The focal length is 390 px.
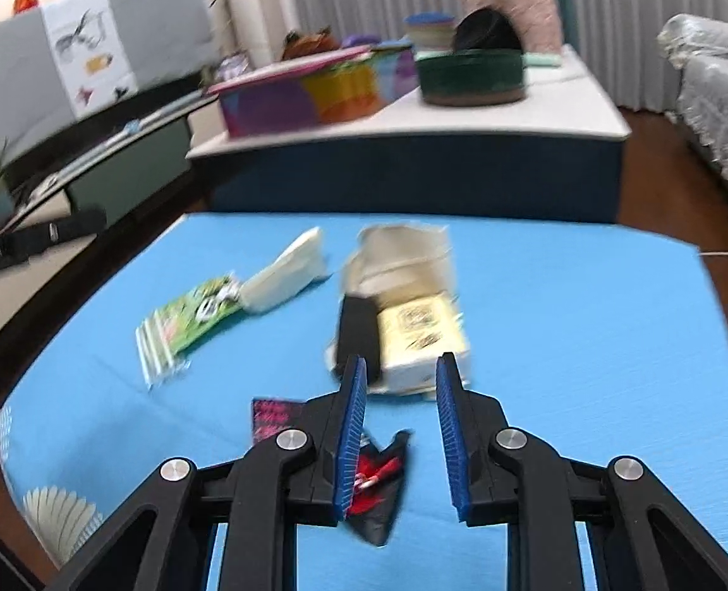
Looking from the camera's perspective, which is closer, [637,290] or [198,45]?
[637,290]

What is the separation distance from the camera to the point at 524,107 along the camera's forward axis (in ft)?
1.234

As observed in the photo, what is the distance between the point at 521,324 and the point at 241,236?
361mm

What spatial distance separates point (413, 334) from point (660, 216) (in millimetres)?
1012

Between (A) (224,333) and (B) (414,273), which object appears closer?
(B) (414,273)

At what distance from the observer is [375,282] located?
0.286m

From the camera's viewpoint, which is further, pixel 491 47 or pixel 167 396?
pixel 491 47

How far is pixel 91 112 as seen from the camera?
106.9 centimetres

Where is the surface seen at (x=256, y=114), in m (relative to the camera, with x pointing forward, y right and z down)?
(0.475, -0.151, -0.243)

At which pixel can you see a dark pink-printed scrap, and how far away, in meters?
(271,417), 0.213 meters

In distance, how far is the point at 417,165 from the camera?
38.9 cm

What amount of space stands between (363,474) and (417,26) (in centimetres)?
90.7

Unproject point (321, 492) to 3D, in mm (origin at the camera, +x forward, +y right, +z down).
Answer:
(69, -9, 38)

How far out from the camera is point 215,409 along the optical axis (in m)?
0.272

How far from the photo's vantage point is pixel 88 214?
0.175 meters

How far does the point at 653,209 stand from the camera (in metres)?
0.865

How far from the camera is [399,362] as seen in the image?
0.227 m

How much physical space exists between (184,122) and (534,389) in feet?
5.288
